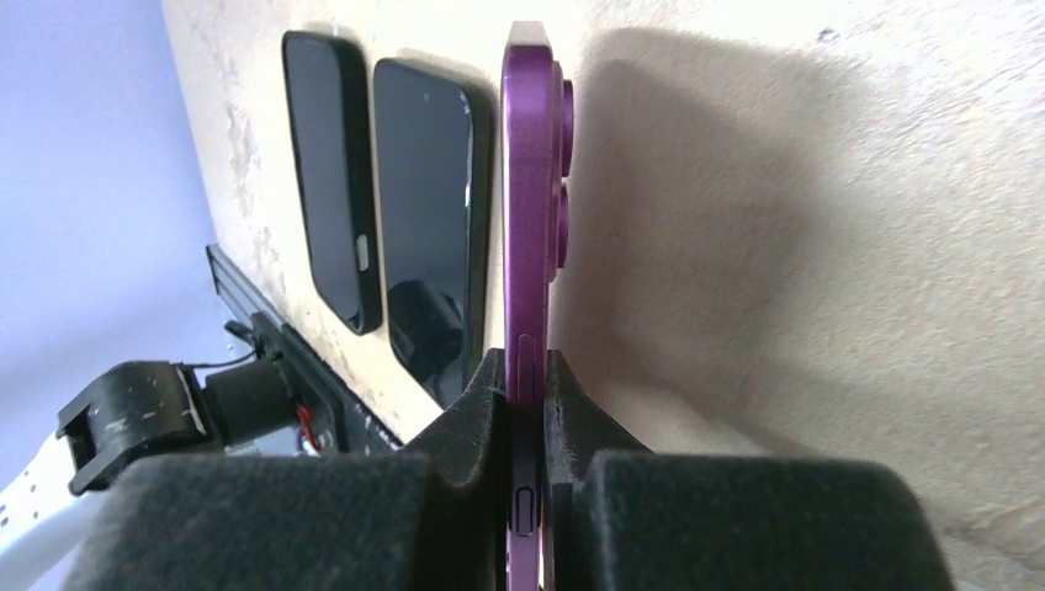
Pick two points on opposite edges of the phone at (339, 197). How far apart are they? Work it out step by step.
Physical span ~ 14.9 cm
Edge pixels: (321, 35), (354, 331)
Span in pixels = sqrt((354 - 321)**2 + (331 - 35)**2) = 298 px
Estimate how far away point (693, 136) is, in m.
0.124
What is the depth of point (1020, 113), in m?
0.081
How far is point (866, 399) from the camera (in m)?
0.110
